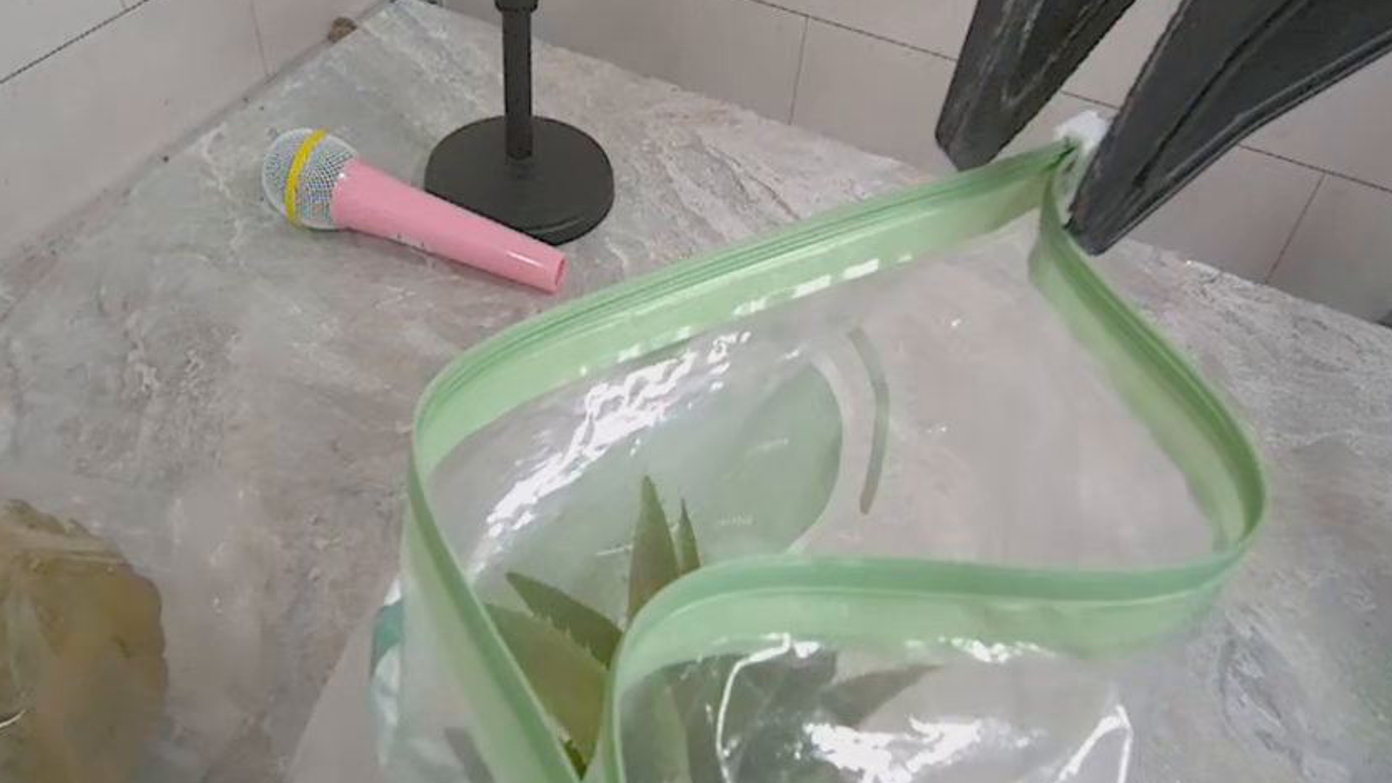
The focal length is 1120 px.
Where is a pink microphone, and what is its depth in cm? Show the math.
Pixel: (321, 181)
Edges: (267, 154), (518, 283)
Span in the image = √((518 - 267)² + (283 - 154)²) = 282 px
True span ≈ 15.0 cm
Distance from the camera = focal length × true span / span in the image = 1120 × 15.0 / 282 = 59.6 cm
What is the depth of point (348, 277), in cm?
60.9
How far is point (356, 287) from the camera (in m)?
0.60
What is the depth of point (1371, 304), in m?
0.70
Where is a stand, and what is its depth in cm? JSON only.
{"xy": [521, 167], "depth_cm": 66.2}
